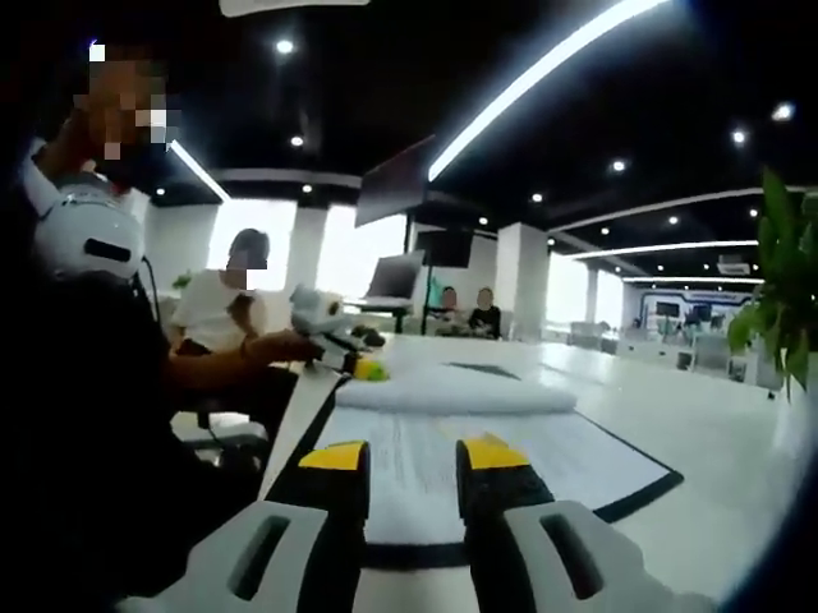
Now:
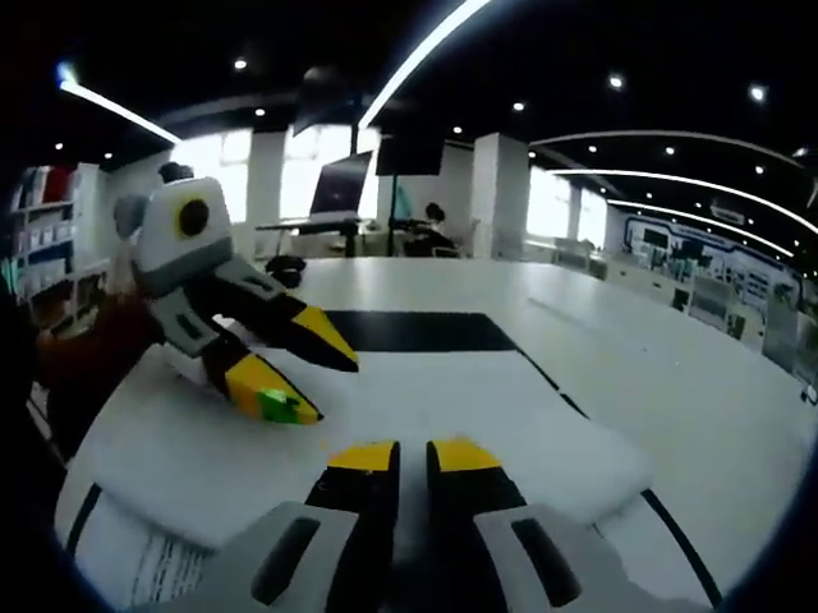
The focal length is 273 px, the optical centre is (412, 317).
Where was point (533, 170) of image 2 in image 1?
[552, 257]
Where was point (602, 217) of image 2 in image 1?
[619, 297]
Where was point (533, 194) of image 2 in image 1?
[552, 281]
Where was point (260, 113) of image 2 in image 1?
[307, 189]
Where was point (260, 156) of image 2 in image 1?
[302, 229]
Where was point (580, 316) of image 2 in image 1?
[563, 369]
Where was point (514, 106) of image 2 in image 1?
[533, 197]
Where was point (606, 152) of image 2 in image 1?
[617, 232]
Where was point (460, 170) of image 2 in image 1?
[486, 259]
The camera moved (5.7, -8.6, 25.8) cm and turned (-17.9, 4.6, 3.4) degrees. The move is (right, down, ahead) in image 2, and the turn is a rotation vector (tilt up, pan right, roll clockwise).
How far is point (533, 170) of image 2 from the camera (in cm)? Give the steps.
In image 1: (552, 257)
Lens distortion: too large to triangulate
Depth ≈ 421.9 cm
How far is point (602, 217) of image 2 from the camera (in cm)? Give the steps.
In image 1: (619, 297)
Lens distortion: too large to triangulate
Depth ≈ 500.4 cm
